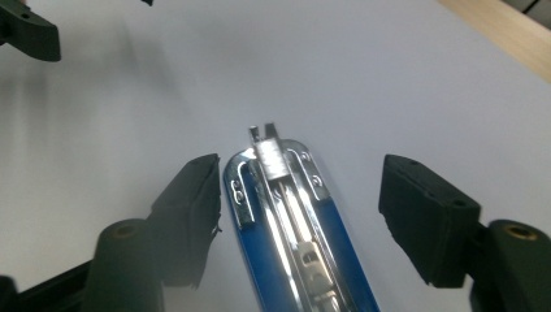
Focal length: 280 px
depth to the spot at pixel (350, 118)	207 millimeters
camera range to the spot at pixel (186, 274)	69 millimeters
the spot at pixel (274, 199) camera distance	149 millimeters
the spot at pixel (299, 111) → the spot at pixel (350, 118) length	38 millimeters
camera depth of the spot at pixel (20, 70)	251 millimeters
